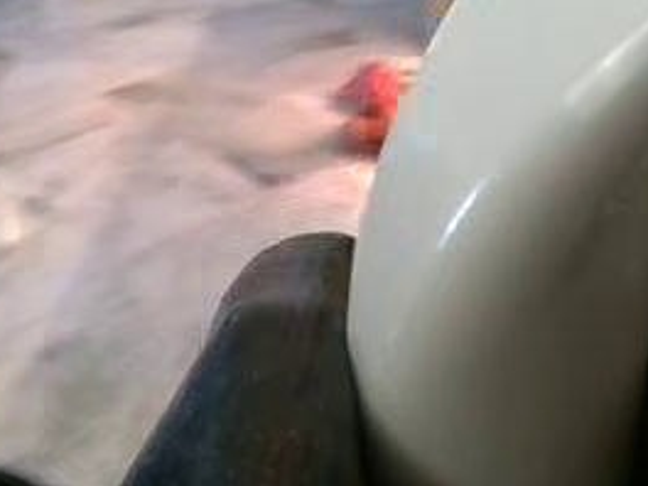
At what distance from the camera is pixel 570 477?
0.065 m

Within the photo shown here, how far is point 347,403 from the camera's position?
6.9cm

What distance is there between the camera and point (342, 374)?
71mm

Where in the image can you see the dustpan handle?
(555,266)

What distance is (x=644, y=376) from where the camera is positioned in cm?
6.5

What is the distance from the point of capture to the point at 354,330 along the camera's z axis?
0.229ft

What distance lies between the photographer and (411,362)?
6.2 centimetres
